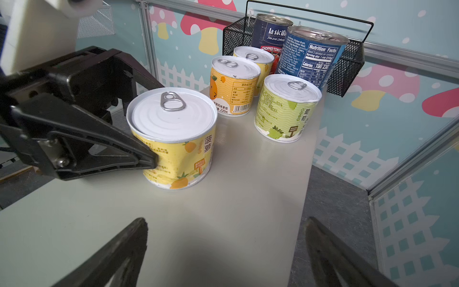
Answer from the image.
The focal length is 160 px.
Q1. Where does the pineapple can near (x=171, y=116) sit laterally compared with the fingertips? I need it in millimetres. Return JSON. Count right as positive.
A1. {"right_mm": -44}

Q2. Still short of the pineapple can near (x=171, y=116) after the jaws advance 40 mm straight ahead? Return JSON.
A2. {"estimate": true}

